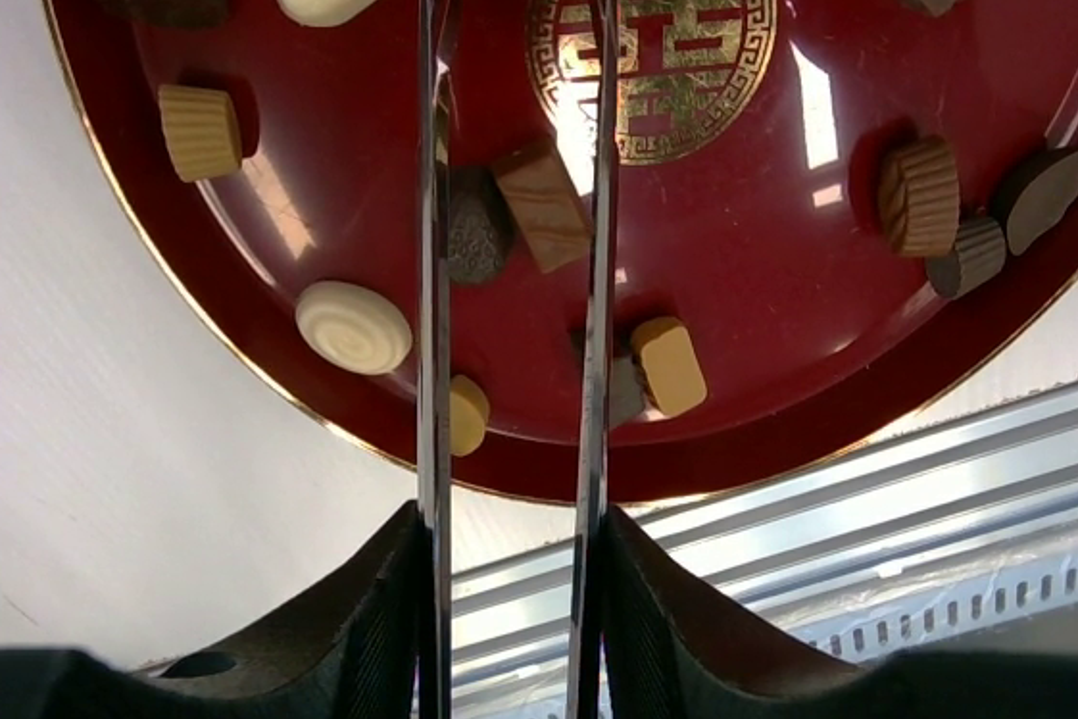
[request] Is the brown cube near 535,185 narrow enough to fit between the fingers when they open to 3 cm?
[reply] yes
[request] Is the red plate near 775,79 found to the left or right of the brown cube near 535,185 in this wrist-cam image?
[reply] right
